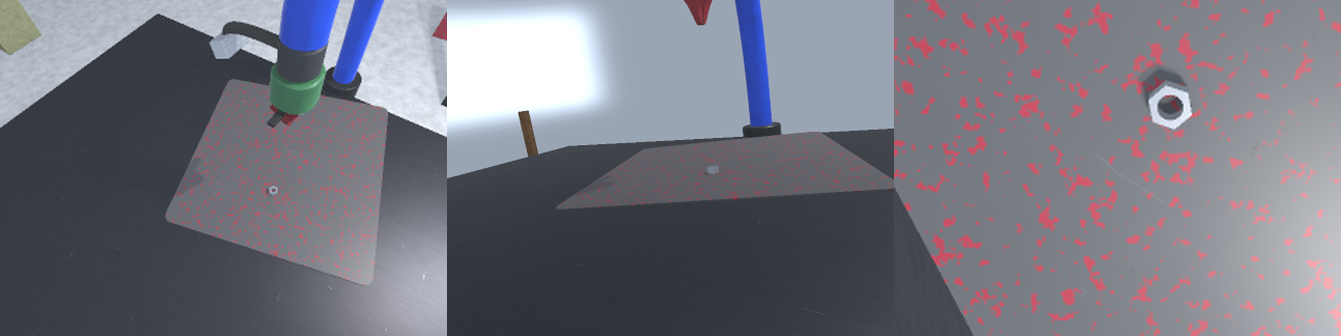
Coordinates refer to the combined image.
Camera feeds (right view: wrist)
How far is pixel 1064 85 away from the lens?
1.020 feet

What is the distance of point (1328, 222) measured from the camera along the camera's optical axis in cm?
32.4

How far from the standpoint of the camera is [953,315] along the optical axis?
35.9 cm

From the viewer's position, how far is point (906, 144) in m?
0.326

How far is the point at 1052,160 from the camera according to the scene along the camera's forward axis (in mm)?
323

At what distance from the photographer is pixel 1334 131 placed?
1.014 ft

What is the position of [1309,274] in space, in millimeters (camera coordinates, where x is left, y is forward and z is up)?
(-87, 334, -48)

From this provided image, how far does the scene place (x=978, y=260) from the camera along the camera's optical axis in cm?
34.4

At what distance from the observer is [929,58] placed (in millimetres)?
311

